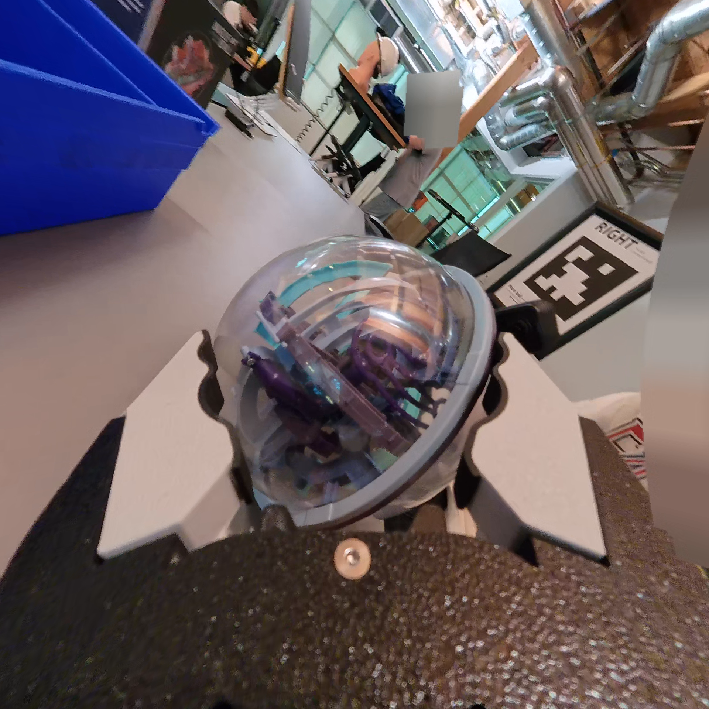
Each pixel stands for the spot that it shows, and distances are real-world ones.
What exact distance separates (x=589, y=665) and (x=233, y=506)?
0.067m

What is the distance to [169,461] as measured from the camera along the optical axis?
7.0cm

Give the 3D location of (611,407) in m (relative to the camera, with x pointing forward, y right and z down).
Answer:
(0.398, 0.345, 0.071)

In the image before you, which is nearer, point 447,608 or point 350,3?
point 447,608

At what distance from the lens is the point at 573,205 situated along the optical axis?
11.711 feet

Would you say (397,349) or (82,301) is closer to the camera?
(397,349)

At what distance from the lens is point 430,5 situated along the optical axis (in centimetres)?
399.3

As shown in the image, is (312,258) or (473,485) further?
(312,258)

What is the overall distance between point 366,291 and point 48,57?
1.165 feet

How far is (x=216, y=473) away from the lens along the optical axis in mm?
67

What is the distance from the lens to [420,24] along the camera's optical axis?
455.9 cm

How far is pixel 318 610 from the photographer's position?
0.044m

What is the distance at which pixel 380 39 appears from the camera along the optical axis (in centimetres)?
221.0

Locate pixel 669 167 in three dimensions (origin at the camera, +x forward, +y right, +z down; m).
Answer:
(2.966, 3.142, -1.861)

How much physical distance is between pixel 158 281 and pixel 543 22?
13.396ft

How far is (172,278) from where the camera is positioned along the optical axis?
255mm

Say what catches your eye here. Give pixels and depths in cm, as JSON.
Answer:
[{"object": "person", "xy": [403, 173], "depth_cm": 300.4}, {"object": "blue bin", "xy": [76, 134], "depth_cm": 15.9}, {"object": "grey table", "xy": [115, 307], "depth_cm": 19.9}, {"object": "maze ball", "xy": [345, 376], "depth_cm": 12.6}]
